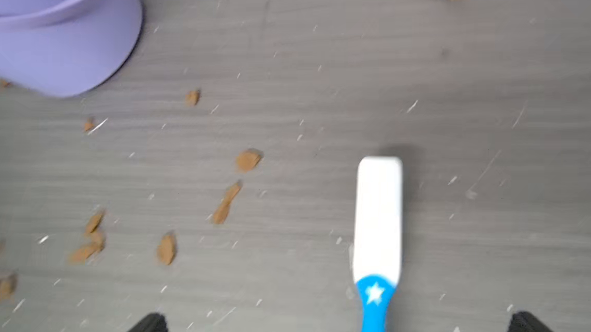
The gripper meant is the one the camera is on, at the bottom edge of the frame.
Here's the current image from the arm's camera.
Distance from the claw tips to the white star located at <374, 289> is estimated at 0.145 m.
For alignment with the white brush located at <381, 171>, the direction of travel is right.
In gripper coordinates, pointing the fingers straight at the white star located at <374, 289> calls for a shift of 0.019 m right and 0.103 m down.
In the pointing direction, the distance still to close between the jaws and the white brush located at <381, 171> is 0.159 m.
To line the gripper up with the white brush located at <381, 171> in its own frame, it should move 0.026 m right and 0.054 m down.
